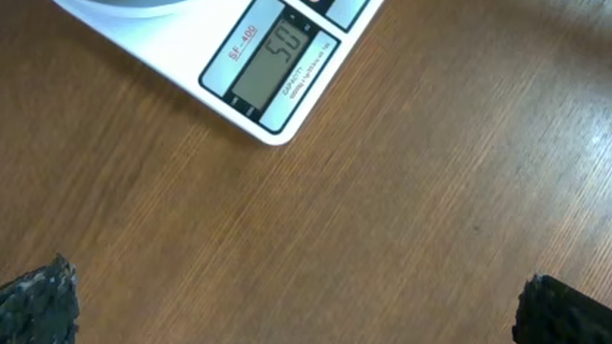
The scale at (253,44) lies to the gripper's left.
To grasp the display, the jaws have to slide left.
In the gripper's forward direction, the gap from the tips to the scale measures 19.7 centimeters.
